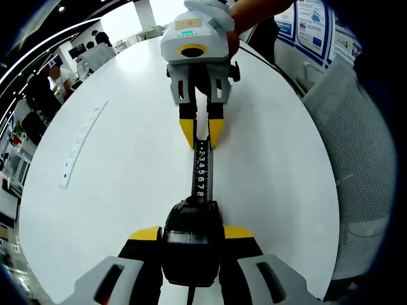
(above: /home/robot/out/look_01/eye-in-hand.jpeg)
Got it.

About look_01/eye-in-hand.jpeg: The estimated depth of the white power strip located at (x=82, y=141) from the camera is 27.5 cm.
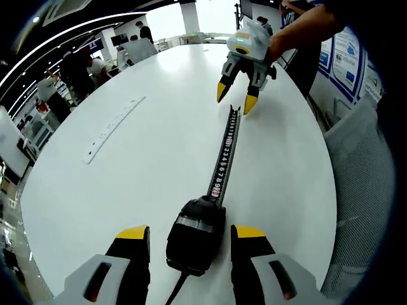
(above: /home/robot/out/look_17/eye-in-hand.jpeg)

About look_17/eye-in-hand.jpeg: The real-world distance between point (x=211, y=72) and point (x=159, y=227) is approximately 57.8 cm.
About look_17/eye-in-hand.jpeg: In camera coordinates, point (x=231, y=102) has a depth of 33.4 cm.
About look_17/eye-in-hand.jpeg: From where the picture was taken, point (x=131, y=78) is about 59.4 cm away.
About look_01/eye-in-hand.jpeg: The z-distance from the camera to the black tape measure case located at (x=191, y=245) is 7.8 cm.
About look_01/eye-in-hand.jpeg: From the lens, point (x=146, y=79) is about 37.4 cm away.
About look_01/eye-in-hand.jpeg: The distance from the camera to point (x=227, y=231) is 9.1 cm.
